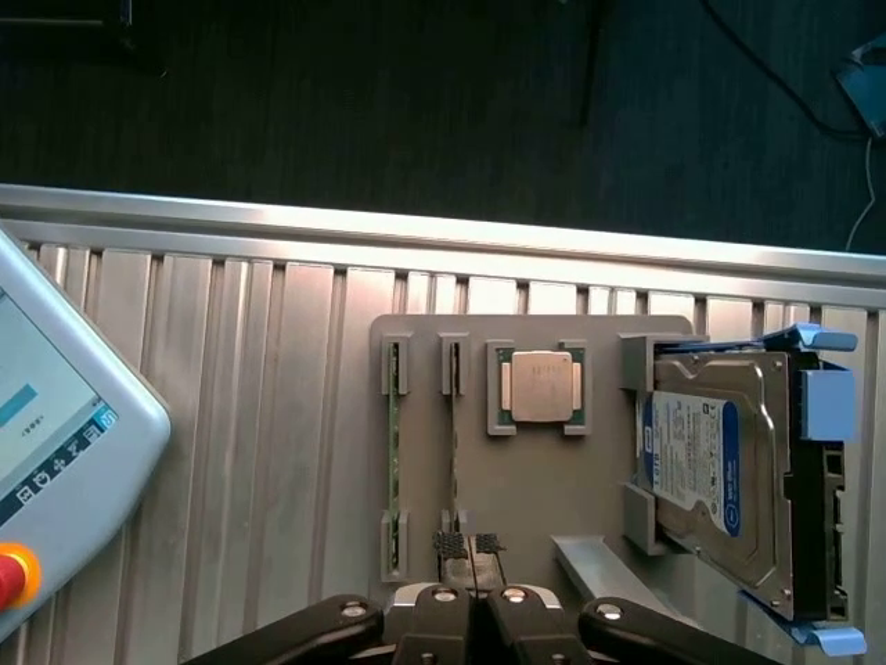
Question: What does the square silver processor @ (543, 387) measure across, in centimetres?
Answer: 3.9 centimetres

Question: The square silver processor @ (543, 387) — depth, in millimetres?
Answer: Somewhere near 335 millimetres.

